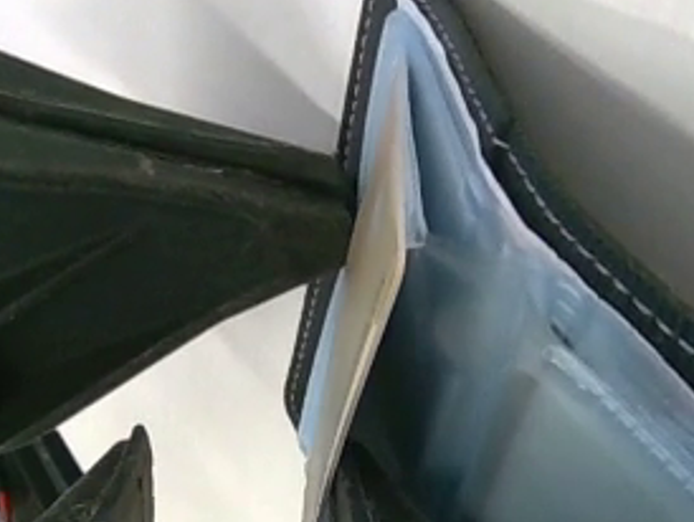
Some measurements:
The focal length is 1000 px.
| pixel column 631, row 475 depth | 10 cm |
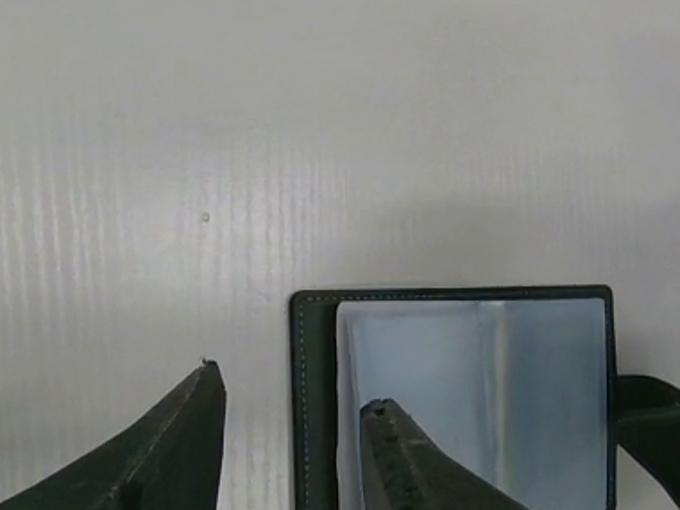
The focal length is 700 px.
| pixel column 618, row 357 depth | 32 cm |
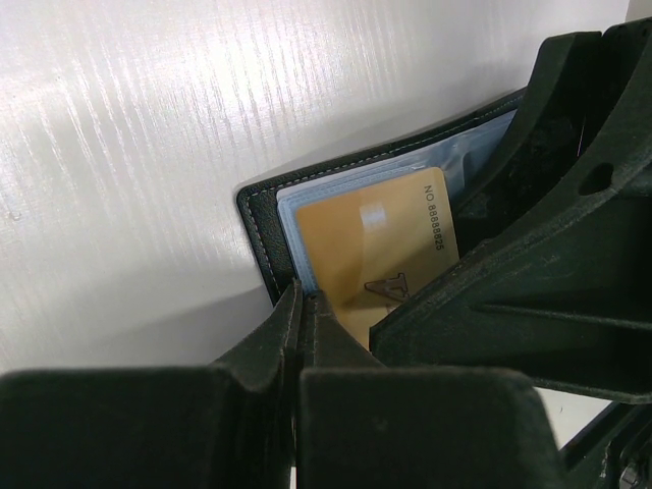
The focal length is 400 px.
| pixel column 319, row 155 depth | 15 cm |
